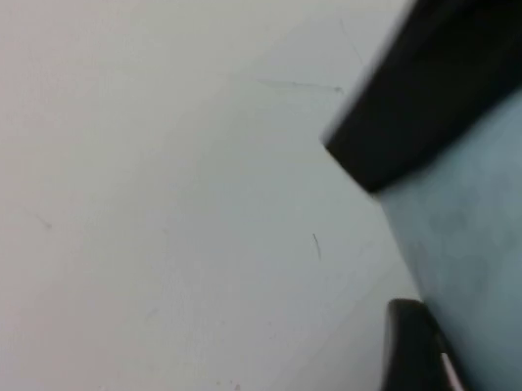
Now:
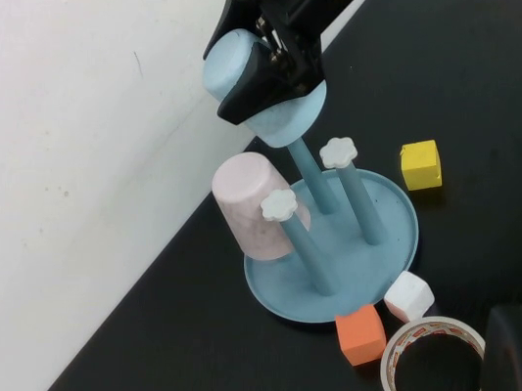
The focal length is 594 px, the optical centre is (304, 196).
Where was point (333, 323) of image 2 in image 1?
out of view
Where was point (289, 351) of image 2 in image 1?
out of view
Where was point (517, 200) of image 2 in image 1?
out of view
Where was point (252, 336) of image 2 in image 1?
out of view
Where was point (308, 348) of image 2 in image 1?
out of view
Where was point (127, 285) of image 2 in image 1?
out of view
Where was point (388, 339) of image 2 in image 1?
out of view
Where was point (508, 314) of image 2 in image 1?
on the gripper
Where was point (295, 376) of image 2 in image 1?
out of view
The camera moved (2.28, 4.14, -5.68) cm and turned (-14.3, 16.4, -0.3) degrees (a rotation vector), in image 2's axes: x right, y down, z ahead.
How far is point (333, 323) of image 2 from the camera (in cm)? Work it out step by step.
Match in image 1: out of view, so can't triangulate
Depth by eye ≈ 57.7 cm
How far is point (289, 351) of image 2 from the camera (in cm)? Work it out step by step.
Match in image 1: out of view, so can't triangulate
Depth by eye ≈ 57.3 cm
